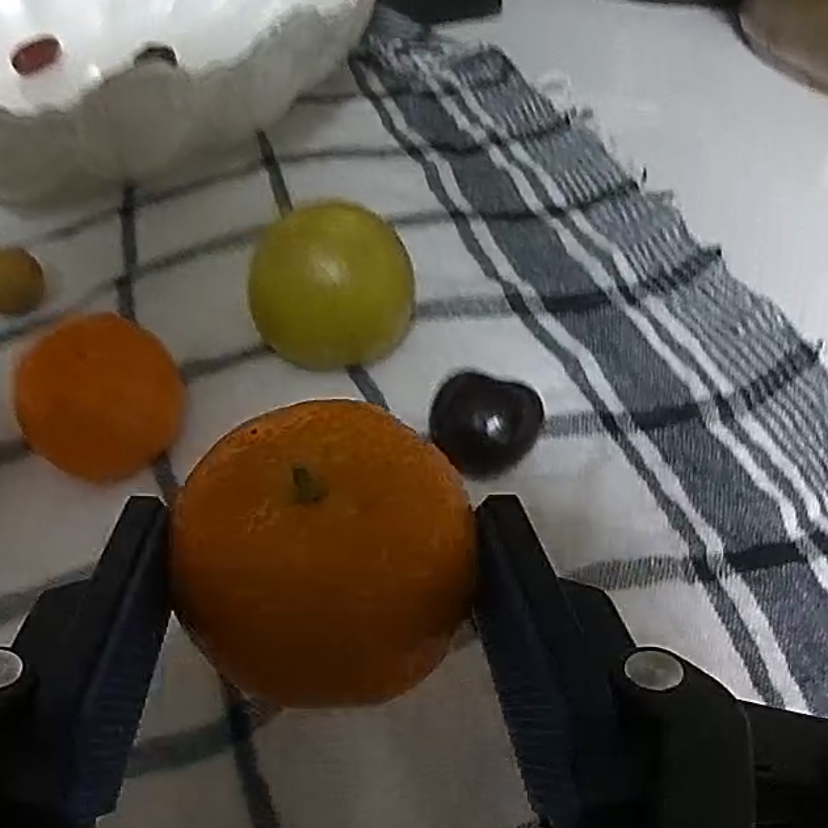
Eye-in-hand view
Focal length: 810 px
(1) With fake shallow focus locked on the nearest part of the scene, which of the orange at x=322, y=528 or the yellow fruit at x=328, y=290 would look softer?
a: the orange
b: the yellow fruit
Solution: b
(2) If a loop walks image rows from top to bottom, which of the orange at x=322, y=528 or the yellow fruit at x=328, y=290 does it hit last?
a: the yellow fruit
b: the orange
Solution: b
